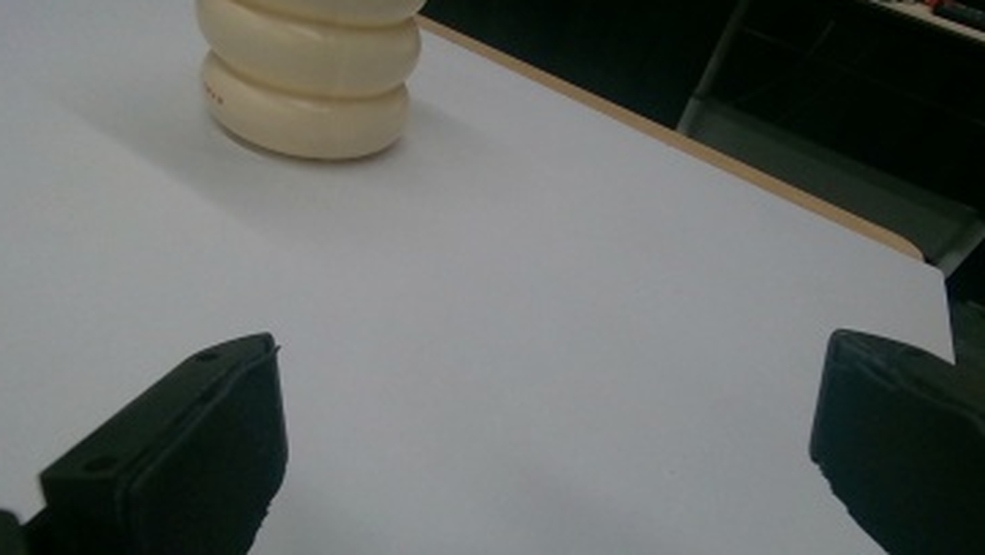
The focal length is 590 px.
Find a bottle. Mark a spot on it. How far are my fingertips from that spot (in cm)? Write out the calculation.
Where the fingertips would meet: at (543, 363), depth ≈ 11.2 cm
Bottle: at (311, 58), depth ≈ 25.4 cm
Forward = object depth - fingertip depth = 25.4 - 11.2 = 14.2 cm
Right of the fingertips ≈ -8.8 cm
Down from the fingertips ≈ -12.1 cm
Straight-line distance = sqrt(forward^2 + right^2 + down^2) = sqrt(14.2^2 + (-8.8)^2 + (-12.1)^2) = 20.6 cm
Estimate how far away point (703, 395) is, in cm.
23.8
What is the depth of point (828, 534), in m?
0.20
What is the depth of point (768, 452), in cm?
22.3
